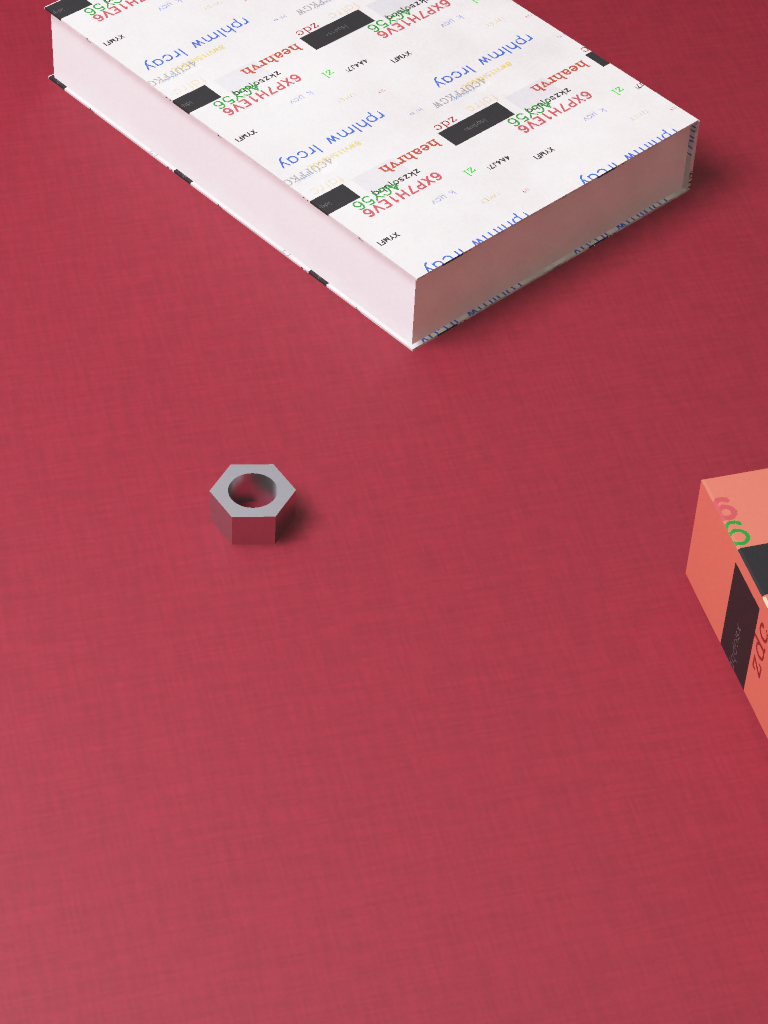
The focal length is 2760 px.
> What is the distance between the camera and the book at [385, 137]? Say it as you would aloud.
One thousand fifty-four millimetres
> Judge whether the nut at [256, 489] lies more than 1800 millimetres away from the camera. Answer yes or no.
No
> Depth estimate for the spot at [407, 18], please. Say it as you would aloud.
One thousand one hundred eleven millimetres
> Judge whether the spot at [397, 140] lies more than 2200 millimetres away from the camera. Answer yes or no.
No
> Is the spot at [167, 52] or the spot at [464, 1014] the nearer one?
The spot at [464, 1014]
> how far apart the book at [385, 137] and the nut at [256, 489]
Say it as you would aloud.
One hundred seventy-two millimetres
